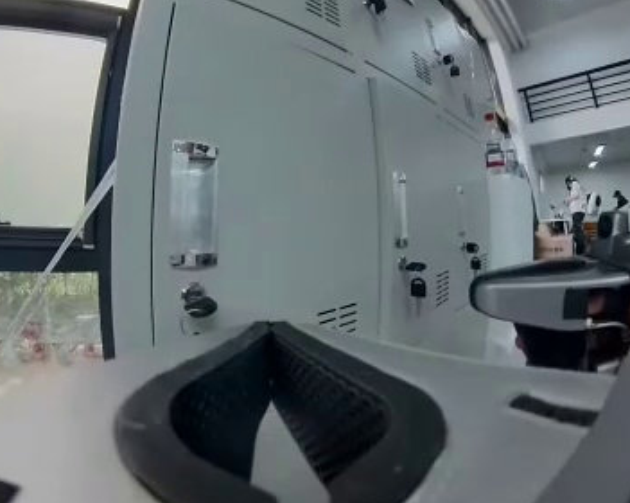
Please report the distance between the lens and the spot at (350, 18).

The depth is 33.4 cm.

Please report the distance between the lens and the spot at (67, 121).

The depth is 59.9 cm.

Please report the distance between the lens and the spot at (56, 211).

The depth is 62.8 cm.

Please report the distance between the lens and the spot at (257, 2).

The depth is 22.5 cm.

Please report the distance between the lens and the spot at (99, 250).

The depth is 65.6 cm.

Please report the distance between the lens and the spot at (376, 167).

The depth is 36.7 cm.

